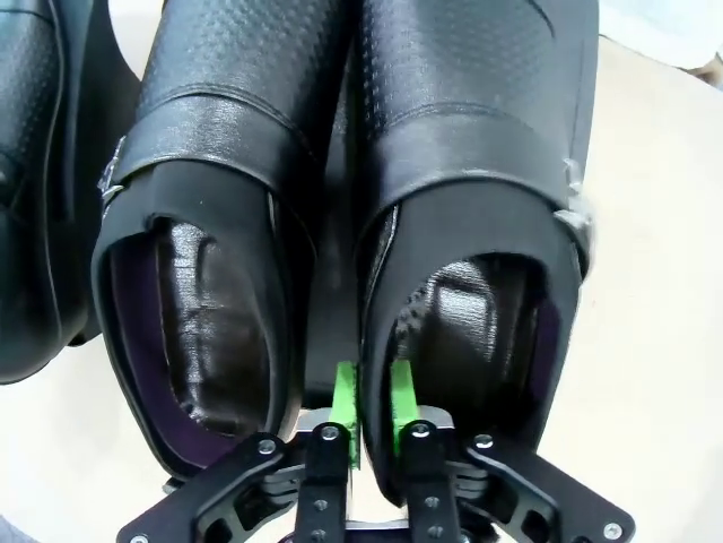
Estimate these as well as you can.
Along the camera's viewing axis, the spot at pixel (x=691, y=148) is 0.264 metres out.
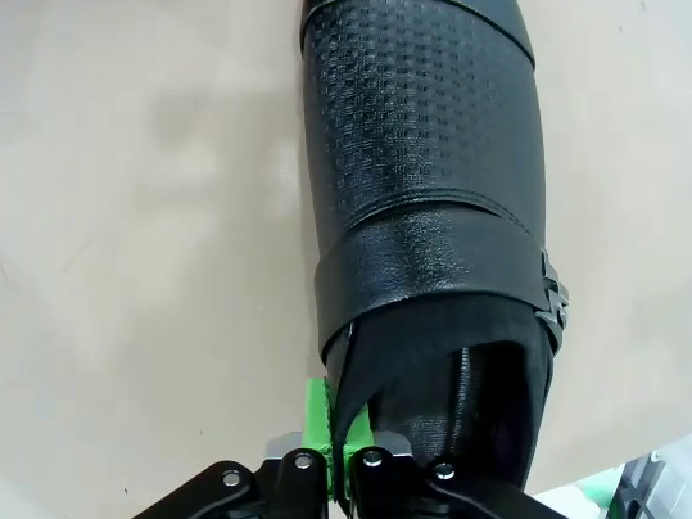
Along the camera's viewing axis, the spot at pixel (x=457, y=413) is 0.139 metres out.
